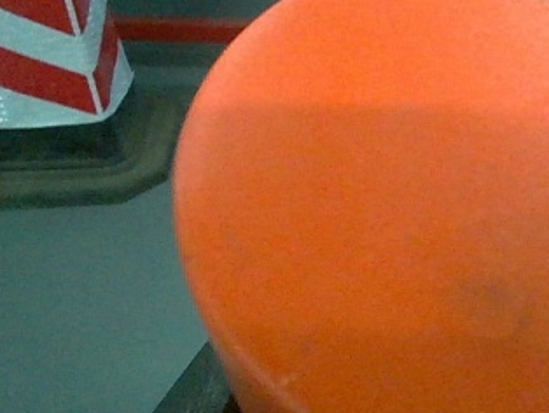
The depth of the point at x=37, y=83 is 1.147m.
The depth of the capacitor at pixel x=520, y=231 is 0.068m.
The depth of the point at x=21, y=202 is 1.164m.
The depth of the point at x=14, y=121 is 1.177m.
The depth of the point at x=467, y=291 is 0.066m.
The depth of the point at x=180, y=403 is 0.080m.
